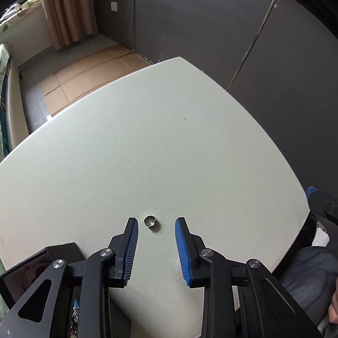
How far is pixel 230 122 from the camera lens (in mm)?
214

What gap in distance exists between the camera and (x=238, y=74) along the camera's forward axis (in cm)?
50.4

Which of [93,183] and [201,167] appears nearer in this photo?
[93,183]

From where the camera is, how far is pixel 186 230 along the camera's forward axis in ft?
0.337

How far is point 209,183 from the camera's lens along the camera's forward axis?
0.181 m

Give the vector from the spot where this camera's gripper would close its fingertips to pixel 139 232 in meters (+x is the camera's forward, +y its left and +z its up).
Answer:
(0.026, 0.019, -0.021)

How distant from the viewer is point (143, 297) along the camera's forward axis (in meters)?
0.128

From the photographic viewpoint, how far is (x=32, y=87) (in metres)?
0.739

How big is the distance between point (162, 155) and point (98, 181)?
0.080 meters

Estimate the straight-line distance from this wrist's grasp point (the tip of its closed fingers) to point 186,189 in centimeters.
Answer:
6.1

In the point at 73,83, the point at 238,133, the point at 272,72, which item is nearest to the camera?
the point at 238,133

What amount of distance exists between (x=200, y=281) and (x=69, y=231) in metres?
0.149

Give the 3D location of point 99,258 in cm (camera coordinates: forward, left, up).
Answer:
(6.9, 3.5, -4.7)

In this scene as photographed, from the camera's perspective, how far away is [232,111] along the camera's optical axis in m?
0.222

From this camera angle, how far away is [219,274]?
0.198ft

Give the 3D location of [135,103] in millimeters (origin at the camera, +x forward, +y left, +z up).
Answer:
(207, 44, 92)

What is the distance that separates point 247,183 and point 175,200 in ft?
0.316

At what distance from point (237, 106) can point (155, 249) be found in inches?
9.20

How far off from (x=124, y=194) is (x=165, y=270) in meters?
0.093

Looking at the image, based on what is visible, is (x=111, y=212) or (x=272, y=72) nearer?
(x=111, y=212)

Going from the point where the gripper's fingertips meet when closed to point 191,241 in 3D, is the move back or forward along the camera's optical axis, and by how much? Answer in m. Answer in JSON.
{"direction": "back", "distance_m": 0.036}

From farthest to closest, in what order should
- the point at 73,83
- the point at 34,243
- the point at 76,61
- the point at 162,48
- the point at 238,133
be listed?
the point at 76,61, the point at 73,83, the point at 162,48, the point at 238,133, the point at 34,243

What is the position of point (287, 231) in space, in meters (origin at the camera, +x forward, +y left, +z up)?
(0.169, -0.172, -0.084)

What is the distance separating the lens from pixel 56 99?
0.720m

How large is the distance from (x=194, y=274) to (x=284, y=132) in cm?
63.0

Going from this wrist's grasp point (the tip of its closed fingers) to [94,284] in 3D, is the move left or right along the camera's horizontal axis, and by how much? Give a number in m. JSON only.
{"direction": "left", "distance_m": 0.020}
